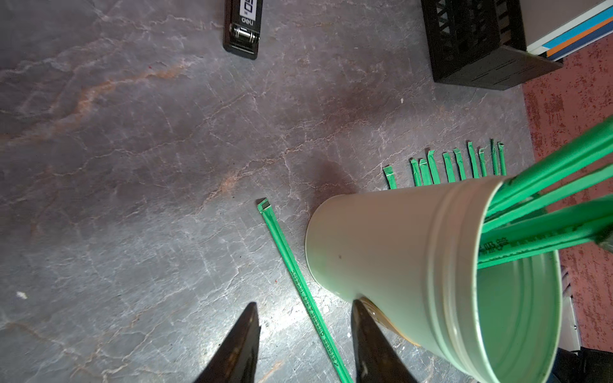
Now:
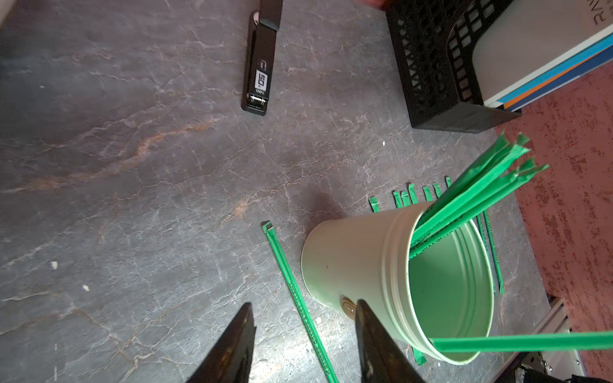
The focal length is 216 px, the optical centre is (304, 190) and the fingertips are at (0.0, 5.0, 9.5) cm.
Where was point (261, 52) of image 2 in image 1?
out of view
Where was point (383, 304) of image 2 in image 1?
[425, 315]
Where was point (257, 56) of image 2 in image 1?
out of view
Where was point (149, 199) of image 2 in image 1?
[102, 174]
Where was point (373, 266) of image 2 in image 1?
[413, 267]
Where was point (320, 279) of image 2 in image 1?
[330, 270]
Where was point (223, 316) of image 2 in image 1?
[213, 314]
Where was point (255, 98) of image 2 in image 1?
[242, 33]
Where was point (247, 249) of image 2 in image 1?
[239, 234]
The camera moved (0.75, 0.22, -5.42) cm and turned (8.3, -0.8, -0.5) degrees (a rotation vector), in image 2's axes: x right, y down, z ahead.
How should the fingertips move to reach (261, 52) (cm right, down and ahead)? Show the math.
Match in image 1: out of view, so can't triangulate
Depth ≈ 25.6 cm
Right of the camera ≈ -5.1 cm
Down from the camera ≈ -15.3 cm
From the fingertips = (right, down, depth) − fingertips = (-5.1, -15.3, 25.6) − (0.0, 5.0, 9.5) = (-5.1, -20.3, 16.1) cm
If I closed now, would that point be between the fingertips? no
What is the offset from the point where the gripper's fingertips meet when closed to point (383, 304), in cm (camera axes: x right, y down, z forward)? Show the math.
Match in image 1: (425, 315)
Lens distortion: small
Corrected for the turn = (425, 315) rotated by (-8.3, 0.8, 0.5) degrees = (441, 364)
Disparity in y = 364 − 304 = 60 px
Pixels from centre = 364 − 190 = 174 px
Depth = (focal length × move down − pixels from centre × move ahead) / disparity = (216 × 0.22 − 174 × (-5.42)) / 60 = (47.52 − (-943.08)) / 60 = 990.6 / 60 = 16.5 cm
Right of the camera ≈ 6.1 cm
Down from the camera ≈ 8.2 cm
From the fingertips = (right, down, depth) − fingertips = (6.1, 8.2, 16.5) − (0.0, 5.0, 9.5) = (6.1, 3.2, 7.0) cm
If I closed now, would that point be between the fingertips? no
